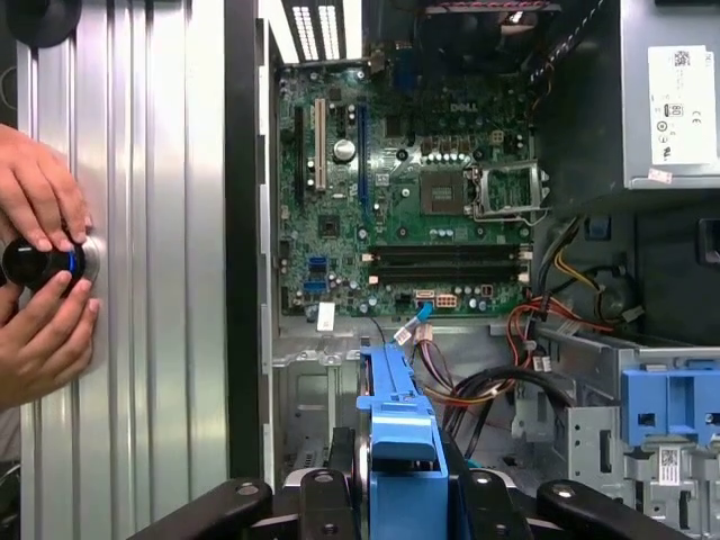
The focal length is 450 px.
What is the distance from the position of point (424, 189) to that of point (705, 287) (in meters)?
0.245

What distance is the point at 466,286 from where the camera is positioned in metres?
0.429

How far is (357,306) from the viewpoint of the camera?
43.2 cm

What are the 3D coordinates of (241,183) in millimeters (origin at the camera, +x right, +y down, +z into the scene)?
(-74, -57, 277)

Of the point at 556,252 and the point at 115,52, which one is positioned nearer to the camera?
the point at 556,252

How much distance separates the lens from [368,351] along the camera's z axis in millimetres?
231

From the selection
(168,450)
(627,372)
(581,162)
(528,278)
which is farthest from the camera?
(168,450)

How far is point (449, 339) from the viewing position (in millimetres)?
442

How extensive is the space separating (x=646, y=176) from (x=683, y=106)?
0.172ft

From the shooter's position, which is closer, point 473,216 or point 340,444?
point 340,444

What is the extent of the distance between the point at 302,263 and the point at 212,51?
0.241 metres

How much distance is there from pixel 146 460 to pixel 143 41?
432 mm

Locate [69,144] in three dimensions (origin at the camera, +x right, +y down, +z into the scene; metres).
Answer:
(-0.300, -0.136, 0.454)

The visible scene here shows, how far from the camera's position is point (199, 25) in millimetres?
454

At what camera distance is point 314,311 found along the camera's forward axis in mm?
426

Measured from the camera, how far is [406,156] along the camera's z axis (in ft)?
1.415

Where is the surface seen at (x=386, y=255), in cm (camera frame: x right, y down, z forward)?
(2.5, -1.9, 42.6)

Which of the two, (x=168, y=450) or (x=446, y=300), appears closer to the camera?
(x=446, y=300)

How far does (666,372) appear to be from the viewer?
0.278 meters

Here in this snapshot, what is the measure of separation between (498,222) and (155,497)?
44.6 centimetres

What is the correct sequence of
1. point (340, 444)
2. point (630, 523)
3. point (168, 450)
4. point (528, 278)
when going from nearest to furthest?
1. point (630, 523)
2. point (340, 444)
3. point (528, 278)
4. point (168, 450)

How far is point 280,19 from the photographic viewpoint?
35.5 centimetres

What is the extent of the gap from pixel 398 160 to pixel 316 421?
10.67 inches
